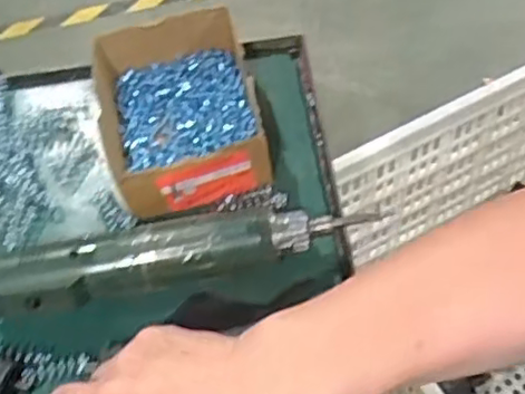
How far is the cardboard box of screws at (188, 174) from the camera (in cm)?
50.9
